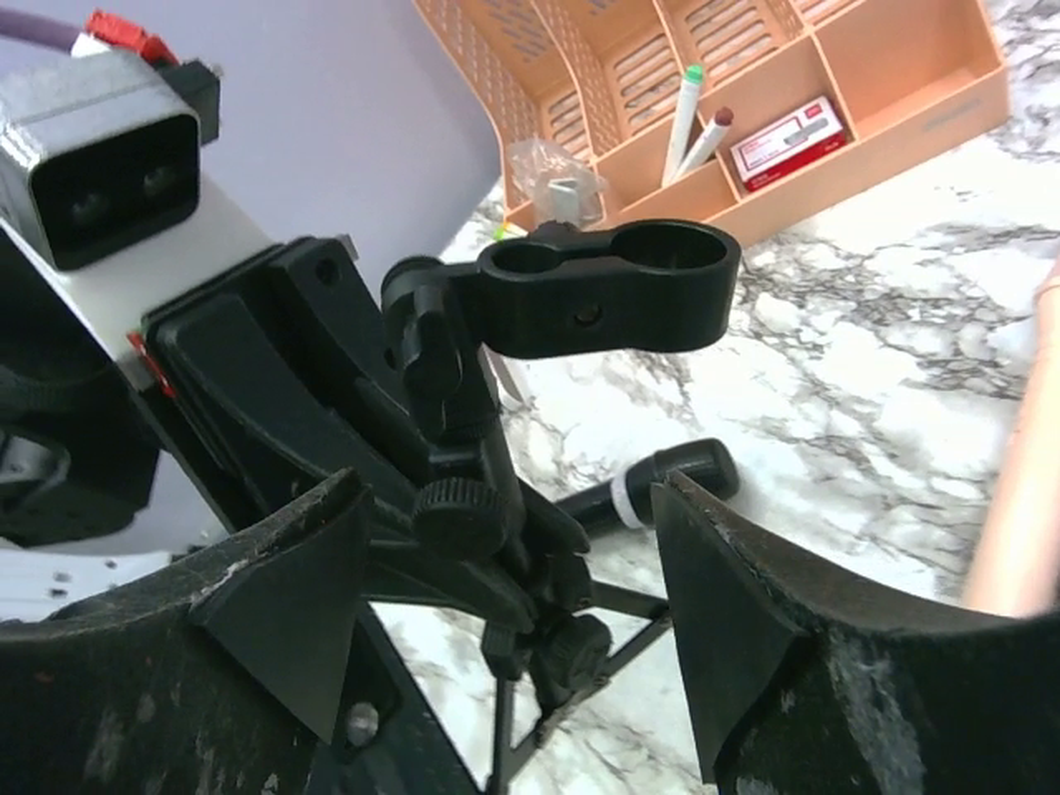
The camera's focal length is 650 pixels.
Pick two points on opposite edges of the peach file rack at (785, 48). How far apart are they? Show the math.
Real size ≈ 38.2 cm
Opposite edges: (494, 122), (1001, 122)
Apparent size = 1001 - 494 = 507 px
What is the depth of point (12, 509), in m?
0.260
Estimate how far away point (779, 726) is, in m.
0.073
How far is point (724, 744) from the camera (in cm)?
9.5
